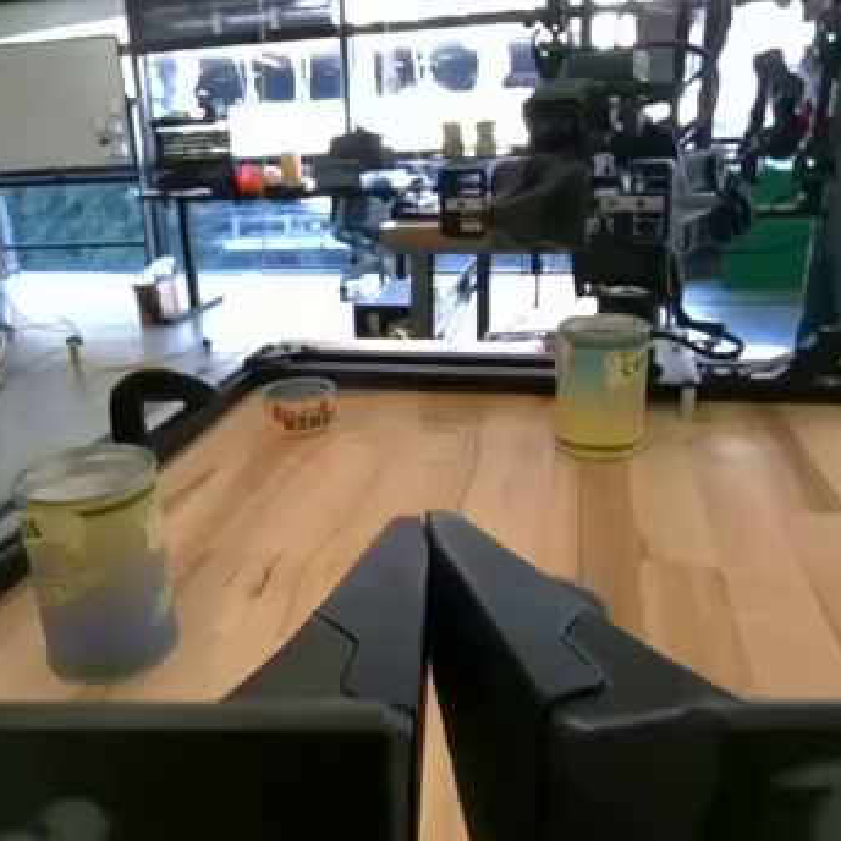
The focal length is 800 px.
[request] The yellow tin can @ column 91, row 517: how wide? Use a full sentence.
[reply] The width of the yellow tin can @ column 91, row 517 is 0.062 m.
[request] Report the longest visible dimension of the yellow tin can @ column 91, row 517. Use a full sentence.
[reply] Based on the photo, the length of the yellow tin can @ column 91, row 517 is estimated at 0.113 m.
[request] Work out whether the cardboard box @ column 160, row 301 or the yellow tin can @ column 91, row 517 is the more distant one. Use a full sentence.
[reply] Comparing the yellow tin can @ column 91, row 517 and the cardboard box @ column 160, row 301, the more distant object is the cardboard box.
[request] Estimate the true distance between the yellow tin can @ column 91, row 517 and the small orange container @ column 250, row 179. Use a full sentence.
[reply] The estimated distance from the small orange container @ column 250, row 179 to the yellow tin can @ column 91, row 517 is 3.914 m.
